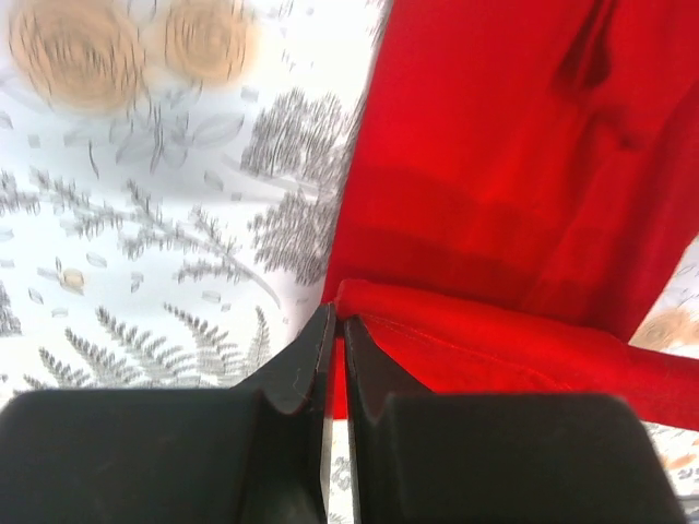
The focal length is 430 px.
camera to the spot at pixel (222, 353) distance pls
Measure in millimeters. 225 millimeters
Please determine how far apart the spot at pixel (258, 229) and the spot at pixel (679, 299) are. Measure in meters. 0.277 meters
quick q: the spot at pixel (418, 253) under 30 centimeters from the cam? Yes
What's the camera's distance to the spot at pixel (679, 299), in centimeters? 27.8 centimeters
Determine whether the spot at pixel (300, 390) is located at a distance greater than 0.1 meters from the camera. No
